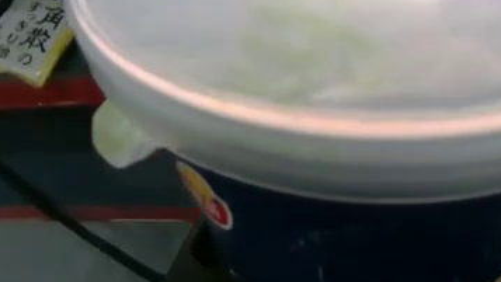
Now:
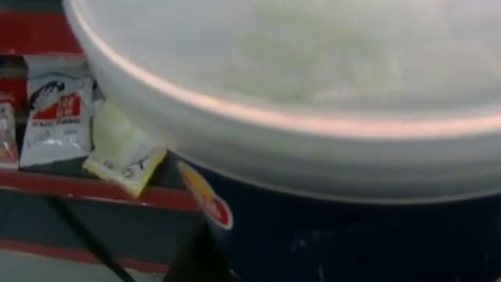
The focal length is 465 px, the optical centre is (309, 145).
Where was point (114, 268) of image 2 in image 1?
[67, 223]
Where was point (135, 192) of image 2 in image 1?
[37, 82]
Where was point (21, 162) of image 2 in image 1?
out of view
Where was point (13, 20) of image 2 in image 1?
out of view
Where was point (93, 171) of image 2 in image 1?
out of view
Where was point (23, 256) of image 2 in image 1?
out of view
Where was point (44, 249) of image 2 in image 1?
out of view
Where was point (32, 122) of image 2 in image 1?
out of view
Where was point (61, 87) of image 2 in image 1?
out of view
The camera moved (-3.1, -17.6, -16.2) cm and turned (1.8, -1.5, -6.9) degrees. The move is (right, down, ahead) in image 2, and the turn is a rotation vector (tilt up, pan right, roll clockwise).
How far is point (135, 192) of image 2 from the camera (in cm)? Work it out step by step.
In image 1: (37, 82)
Lens distortion: small
With the camera's turn undone = (37, 82) rotated by (-1.8, 1.5, 6.9) degrees = (63, 67)
Shift in y = 67 - 192 = -125 px
Pixels from centre = 67 - 145 = -78 px
Depth = (focal length * move down - pixels from centre * move ahead) / shift = (465 * (-17.6) - (-78) * (-16.2)) / (-125) = (-8184 - 1263.6) / (-125) = -9447.6 / (-125) = 75.6 cm
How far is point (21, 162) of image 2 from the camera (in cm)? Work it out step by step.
In image 1: out of view, so can't triangulate
Depth by eye: about 81.3 cm
